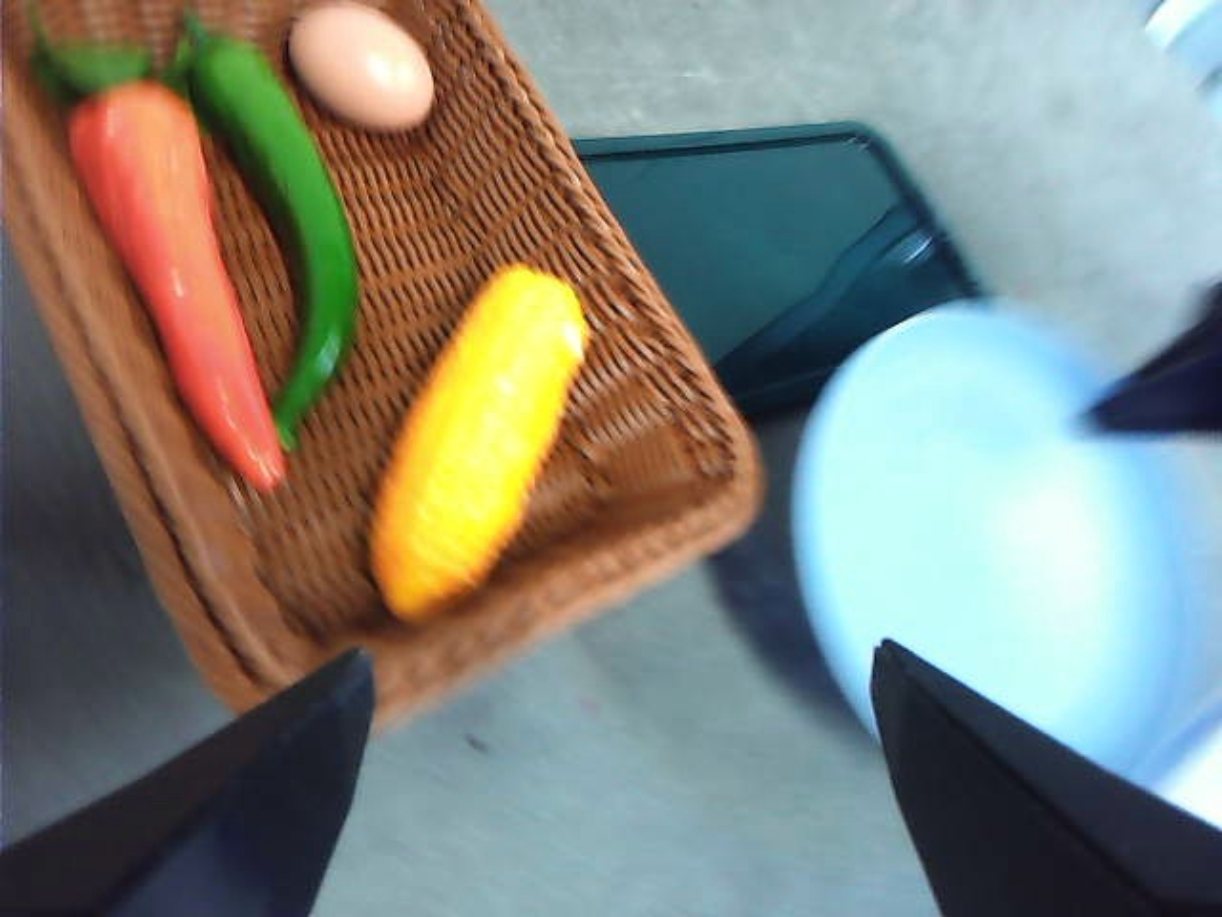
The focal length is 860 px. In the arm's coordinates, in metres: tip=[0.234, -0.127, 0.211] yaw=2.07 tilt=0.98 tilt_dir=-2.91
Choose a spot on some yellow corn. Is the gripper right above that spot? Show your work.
Yellow corn: pixel (478, 438)
Spot straight below the gripper: (406, 865)
Gap right in the picture ≈ -0.004 m
Gap up in the picture ≈ 0.121 m
Picture right, in the arm's axes = (cos(yaw), sin(yaw)) = (cos(2.07), sin(2.07)) = (-0.479, 0.878)
Picture up, in the arm's axes = (-sin(yaw), cos(yaw)) = (-0.878, -0.479)
Move = gap right × picture right + gap up × picture up = -0.004 × (-0.479, 0.878) + 0.121 × (-0.878, -0.479) = (-0.104, -0.061) m
New position = tip + move = (0.234, -0.127) + (-0.104, -0.061) = (0.130, -0.188) m
Distance to move = √((-0.104)² + (-0.061)²) = 0.121 m
Lined up (within 0.02 m)? 0.121 ≥ 0.02, so no
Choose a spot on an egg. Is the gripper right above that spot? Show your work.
Egg: pixel (367, 71)
Spot straight below the gripper: (406, 865)
Gap right in the picture ≈ -0.065 m
Gap up in the picture ≈ 0.280 m
Picture right, in the arm's axes = (cos(yaw), sin(yaw)) = (cos(2.07), sin(2.07)) = (-0.479, 0.878)
Picture up, in the arm's axes = (-sin(yaw), cos(yaw)) = (-0.878, -0.479)
Move = gap right × picture right + gap up × picture up = -0.065 × (-0.479, 0.878) + 0.280 × (-0.878, -0.479) = (-0.215, -0.191) m
New position = tip + move = (0.234, -0.127) + (-0.215, -0.191) = (0.019, -0.318) m
Distance to move = √((-0.215)² + (-0.191)²) = 0.288 m
Lined up (within 0.02 m)? 0.288 ≥ 0.02, so no
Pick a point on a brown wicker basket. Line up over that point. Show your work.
Brown wicker basket: pixel (652, 478)
Spot straight below the gripper: (406, 865)
Gap right in the picture ≈ 0.069 m
Gap up in the picture ≈ 0.134 m
Picture right, in the arm's axes = (cos(yaw), sin(yaw)) = (cos(2.07), sin(2.07)) = (-0.479, 0.878)
Picture up, in the arm's axes = (-sin(yaw), cos(yaw)) = (-0.878, -0.479)
Move = gap right × picture right + gap up × picture up = 0.069 × (-0.479, 0.878) + 0.134 × (-0.878, -0.479) = (-0.151, -0.004) m
New position = tip + move = (0.234, -0.127) + (-0.151, -0.004) = (0.083, -0.131) m
Distance to move = √((-0.151)² + (-0.004)²) = 0.151 m
Lined up already (within 0.02 m)? 0.151 ≥ 0.02, so no
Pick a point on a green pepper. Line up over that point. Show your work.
Green pepper: pixel (243, 104)
Spot straight below the gripper: (406, 865)
Gap right in the picture ≈ -0.104 m
Gap up in the picture ≈ 0.244 m
Picture right, in the arm's axes = (cos(yaw), sin(yaw)) = (cos(2.07), sin(2.07)) = (-0.479, 0.878)
Picture up, in the arm's axes = (-sin(yaw), cos(yaw)) = (-0.878, -0.479)
Move = gap right × picture right + gap up × picture up = -0.104 × (-0.479, 0.878) + 0.244 × (-0.878, -0.479) = (-0.164, -0.208) m
New position = tip + move = (0.234, -0.127) + (-0.164, -0.208) = (0.070, -0.335) m
Distance to move = √((-0.164)² + (-0.208)²) = 0.265 m
Lined up already (within 0.02 m)? 0.265 ≥ 0.02, so no
